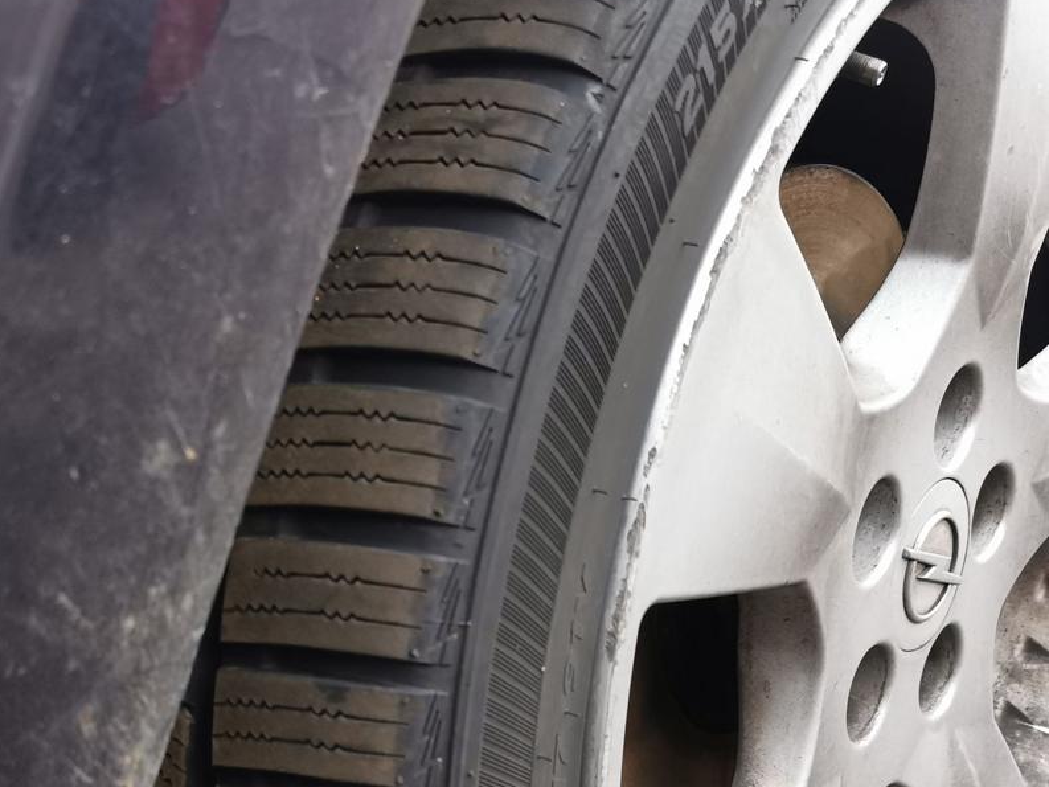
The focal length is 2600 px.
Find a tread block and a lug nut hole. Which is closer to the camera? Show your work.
Tread block: pixel (376, 450), depth ≈ 69.6 cm
Lug nut hole: pixel (957, 417), depth ≈ 90.4 cm
Depths: 69.6 < 90.4
Answer: tread block
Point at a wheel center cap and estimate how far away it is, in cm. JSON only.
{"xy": [933, 560], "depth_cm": 88.9}
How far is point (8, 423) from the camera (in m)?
0.597
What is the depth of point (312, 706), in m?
0.708
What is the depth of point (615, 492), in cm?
72.5
